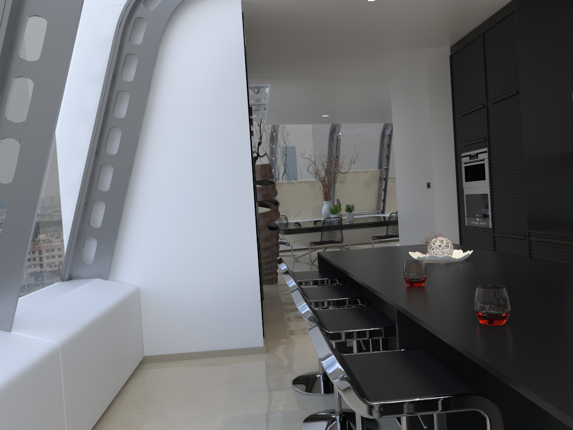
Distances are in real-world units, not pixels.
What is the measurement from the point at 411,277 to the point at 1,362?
5.63 ft

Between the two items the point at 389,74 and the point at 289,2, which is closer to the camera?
the point at 289,2

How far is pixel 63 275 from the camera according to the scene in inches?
151

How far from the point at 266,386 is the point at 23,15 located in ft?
8.48

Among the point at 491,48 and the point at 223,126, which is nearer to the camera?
the point at 223,126

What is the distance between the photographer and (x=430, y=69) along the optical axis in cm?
572

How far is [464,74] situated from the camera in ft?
17.7

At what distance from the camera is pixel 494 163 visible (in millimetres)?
4894

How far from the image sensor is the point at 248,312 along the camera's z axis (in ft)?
13.5

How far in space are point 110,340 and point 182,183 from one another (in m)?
1.39

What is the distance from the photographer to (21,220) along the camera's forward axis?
2.36 metres

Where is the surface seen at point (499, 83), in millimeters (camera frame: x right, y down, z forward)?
(2022, -1246, 4712)

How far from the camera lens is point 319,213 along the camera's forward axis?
42.4 ft

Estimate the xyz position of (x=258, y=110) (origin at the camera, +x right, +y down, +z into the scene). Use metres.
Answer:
(-0.60, -2.25, 10.69)

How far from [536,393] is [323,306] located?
5.17 feet

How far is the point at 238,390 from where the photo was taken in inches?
131

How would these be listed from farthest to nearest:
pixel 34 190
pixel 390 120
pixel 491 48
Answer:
pixel 390 120, pixel 491 48, pixel 34 190

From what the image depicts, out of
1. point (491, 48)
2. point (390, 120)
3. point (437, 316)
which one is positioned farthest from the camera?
point (390, 120)

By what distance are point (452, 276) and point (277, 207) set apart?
5.32 meters

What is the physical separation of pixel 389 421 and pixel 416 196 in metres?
4.04

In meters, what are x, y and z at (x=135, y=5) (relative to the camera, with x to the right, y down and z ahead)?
(-1.19, -1.64, 3.90)

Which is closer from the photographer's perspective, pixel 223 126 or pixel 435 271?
pixel 435 271

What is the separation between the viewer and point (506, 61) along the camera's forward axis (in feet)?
14.9
